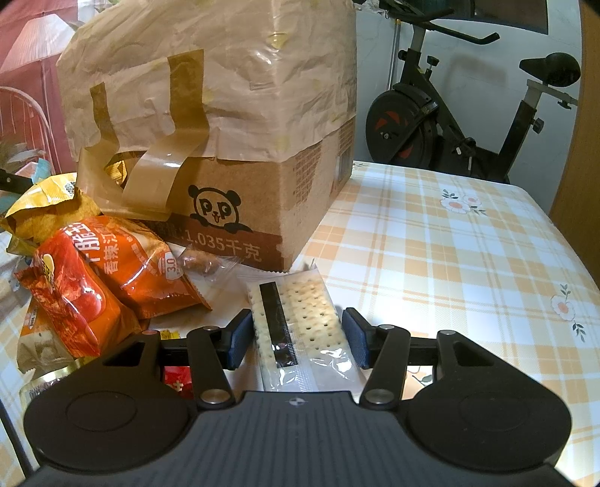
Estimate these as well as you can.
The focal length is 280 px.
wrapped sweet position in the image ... (198, 262)
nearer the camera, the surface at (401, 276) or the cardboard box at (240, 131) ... the cardboard box at (240, 131)
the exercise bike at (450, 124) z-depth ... 923 mm
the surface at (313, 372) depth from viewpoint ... 111 mm
